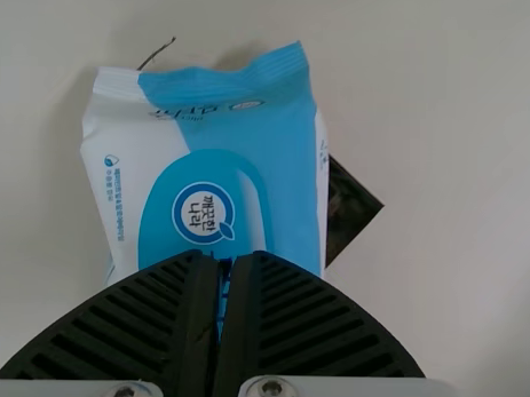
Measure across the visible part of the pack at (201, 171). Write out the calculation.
Physical span ~ 7.8 cm
Edge pixels: (91, 186), (327, 156)
Span in the image = sqrt((327 - 91)**2 + (186 - 156)**2) = 238 px
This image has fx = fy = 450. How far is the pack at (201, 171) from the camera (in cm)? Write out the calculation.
Distance from the camera = focal length * physical span / span in the image = 450 * 7.8 / 238 = 14.7 cm
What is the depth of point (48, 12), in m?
0.17
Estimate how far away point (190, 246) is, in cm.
14.0
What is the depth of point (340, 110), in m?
0.19
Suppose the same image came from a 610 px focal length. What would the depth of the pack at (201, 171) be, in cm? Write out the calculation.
Distance from the camera = focal length * physical span / span in the image = 610 * 7.8 / 238 = 20.0 cm
